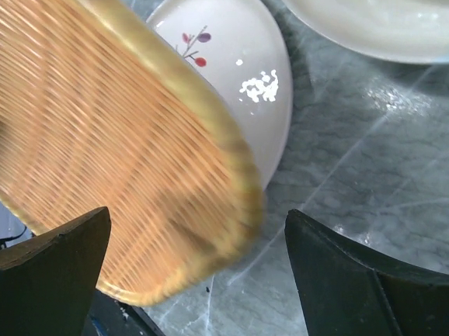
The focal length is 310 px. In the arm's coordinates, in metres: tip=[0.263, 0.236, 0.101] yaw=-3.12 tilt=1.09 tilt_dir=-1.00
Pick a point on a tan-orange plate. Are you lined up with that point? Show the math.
Tan-orange plate: pixel (108, 133)
Where the gripper would land if it went straight down: (195, 215)
Offset right in the image ≈ -0.018 m
Offset up in the image ≈ 0.038 m
Image right, in the arm's axes = (cos(yaw), sin(yaw)) = (cos(-3.12), sin(-3.12)) = (-1.000, -0.022)
Image up, in the arm's axes = (-sin(yaw), cos(yaw)) = (0.022, -1.000)
Move = offset right × image right + offset up × image up = -0.018 × (-1.000, -0.022) + 0.038 × (0.022, -1.000) = (0.019, -0.038) m
New position = tip + move = (0.263, 0.236) + (0.019, -0.038) = (0.282, 0.198) m
Distance to move = √(0.019² + (-0.038)²) = 0.042 m
Lined up (within 0.02 m)? 0.042 ≥ 0.02, so no
